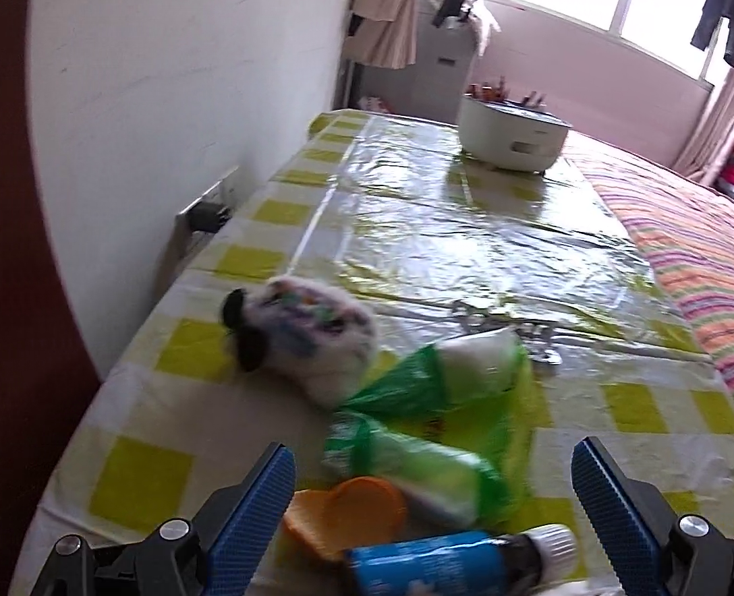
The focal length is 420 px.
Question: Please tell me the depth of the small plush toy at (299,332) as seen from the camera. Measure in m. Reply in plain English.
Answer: The small plush toy at (299,332) sits 0.245 m from the camera.

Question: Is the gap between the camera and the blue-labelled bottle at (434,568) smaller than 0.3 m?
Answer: yes

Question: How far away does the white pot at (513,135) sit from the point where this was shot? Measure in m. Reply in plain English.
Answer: From the lens, the white pot at (513,135) is about 0.655 m away.

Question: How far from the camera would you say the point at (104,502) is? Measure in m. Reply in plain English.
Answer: The estimated depth of the point at (104,502) from the camera is 0.175 m.

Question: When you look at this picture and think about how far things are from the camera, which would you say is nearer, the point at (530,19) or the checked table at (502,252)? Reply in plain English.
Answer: Checking the point at (530,19) against the checked table at (502,252), the one with less depth is the checked table at (502,252).

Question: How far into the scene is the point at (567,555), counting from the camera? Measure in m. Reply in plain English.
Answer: The distance from the camera to the point at (567,555) is 0.150 m.

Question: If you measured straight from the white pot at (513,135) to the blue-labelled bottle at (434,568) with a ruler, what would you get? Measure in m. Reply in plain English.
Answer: The white pot at (513,135) and the blue-labelled bottle at (434,568) sit about 0.688 m from each other.

